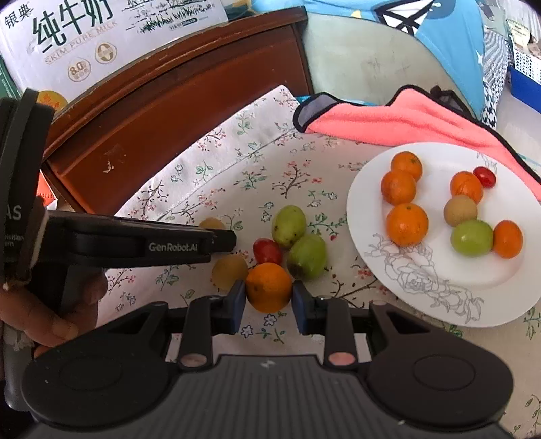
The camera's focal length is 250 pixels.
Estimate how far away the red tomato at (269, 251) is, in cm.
20.0
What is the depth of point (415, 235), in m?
0.157
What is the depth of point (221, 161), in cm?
33.2
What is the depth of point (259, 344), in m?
0.163
